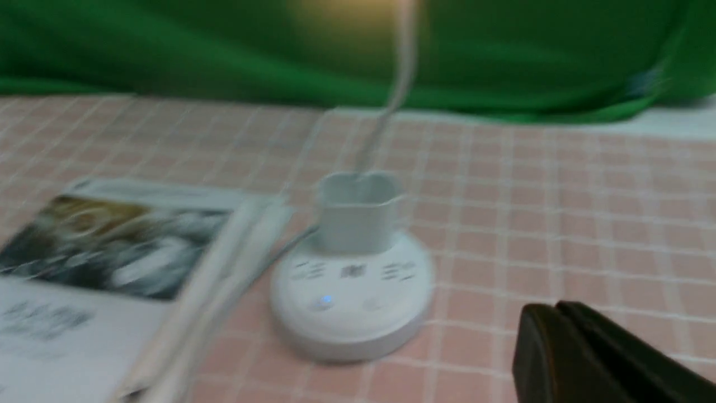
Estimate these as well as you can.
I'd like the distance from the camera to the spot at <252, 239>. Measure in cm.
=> 48 centimetres
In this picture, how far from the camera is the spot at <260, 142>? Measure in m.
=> 0.62 metres
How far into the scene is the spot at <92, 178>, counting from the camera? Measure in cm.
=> 52 centimetres
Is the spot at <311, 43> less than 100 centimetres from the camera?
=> yes
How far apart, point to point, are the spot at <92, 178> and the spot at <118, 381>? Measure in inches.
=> 10 inches
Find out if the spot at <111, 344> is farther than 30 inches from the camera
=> no
